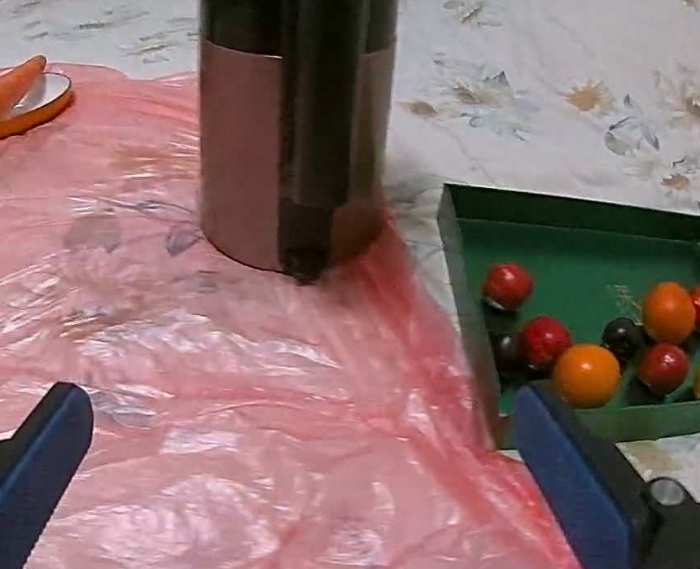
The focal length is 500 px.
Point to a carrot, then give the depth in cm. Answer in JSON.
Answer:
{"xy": [7, 84], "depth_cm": 46.6}

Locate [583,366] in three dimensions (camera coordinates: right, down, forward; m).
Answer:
(0.130, 0.047, 0.255)

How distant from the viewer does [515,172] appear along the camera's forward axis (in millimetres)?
469

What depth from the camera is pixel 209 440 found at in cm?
21.9

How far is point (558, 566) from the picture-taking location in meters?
0.18

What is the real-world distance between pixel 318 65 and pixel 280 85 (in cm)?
6.5

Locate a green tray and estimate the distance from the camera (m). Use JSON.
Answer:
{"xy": [577, 247], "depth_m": 0.397}

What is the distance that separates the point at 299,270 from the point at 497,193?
0.587ft

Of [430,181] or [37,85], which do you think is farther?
[37,85]

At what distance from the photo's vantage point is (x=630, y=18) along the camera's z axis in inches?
27.33

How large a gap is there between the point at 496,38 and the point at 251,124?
667 millimetres

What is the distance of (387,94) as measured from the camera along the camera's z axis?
324 millimetres

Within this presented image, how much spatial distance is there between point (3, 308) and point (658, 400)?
42.9 centimetres

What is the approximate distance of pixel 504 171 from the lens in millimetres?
467

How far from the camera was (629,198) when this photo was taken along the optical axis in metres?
0.46

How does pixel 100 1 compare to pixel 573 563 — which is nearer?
pixel 573 563

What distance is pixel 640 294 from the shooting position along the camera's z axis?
359mm

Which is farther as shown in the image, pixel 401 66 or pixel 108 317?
pixel 401 66

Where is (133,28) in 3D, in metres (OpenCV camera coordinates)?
(-0.395, -0.469, 0.772)
